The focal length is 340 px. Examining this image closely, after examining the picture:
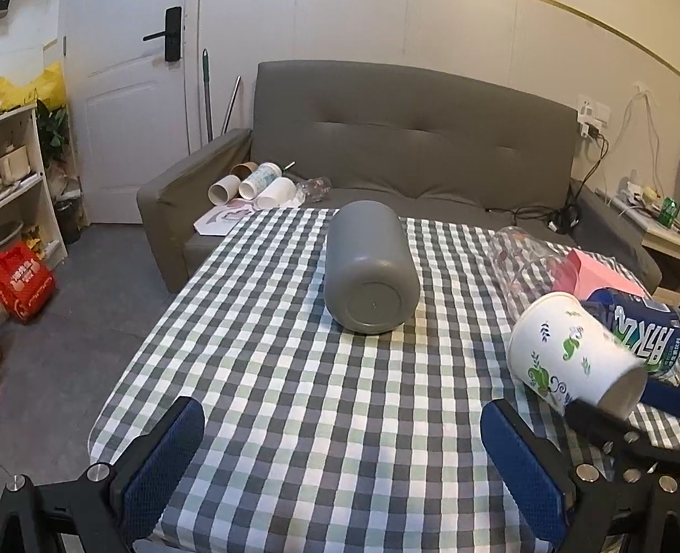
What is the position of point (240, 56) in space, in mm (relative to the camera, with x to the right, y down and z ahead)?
(-377, -854, 1069)

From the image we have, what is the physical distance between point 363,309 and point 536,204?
3.615 ft

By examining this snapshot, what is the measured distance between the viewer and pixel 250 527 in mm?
128

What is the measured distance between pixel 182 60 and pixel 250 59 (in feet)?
1.029

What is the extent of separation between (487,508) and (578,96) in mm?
1414

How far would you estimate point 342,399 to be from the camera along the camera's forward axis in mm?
201

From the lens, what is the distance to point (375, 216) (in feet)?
0.901

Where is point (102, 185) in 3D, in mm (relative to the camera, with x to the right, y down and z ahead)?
(-1252, -513, 1439)

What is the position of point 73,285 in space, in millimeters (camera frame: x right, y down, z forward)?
(-1152, 11, 1135)

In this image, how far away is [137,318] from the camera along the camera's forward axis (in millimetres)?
1006

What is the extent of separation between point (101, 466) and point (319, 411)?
0.145 metres

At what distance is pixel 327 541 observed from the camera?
126 millimetres

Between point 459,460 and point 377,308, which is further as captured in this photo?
point 377,308

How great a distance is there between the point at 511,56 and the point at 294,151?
87.5cm

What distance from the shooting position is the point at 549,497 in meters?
0.056

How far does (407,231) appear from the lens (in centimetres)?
41.1

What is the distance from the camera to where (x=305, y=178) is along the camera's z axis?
1141mm

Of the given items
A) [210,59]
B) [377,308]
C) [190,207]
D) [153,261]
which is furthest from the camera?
[153,261]

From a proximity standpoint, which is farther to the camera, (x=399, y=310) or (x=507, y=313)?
(x=507, y=313)

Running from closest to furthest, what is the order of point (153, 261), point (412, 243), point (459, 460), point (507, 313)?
point (459, 460) → point (507, 313) → point (412, 243) → point (153, 261)

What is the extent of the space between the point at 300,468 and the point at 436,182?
1075mm

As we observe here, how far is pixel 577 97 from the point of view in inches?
36.69

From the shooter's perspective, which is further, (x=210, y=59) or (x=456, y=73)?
(x=210, y=59)
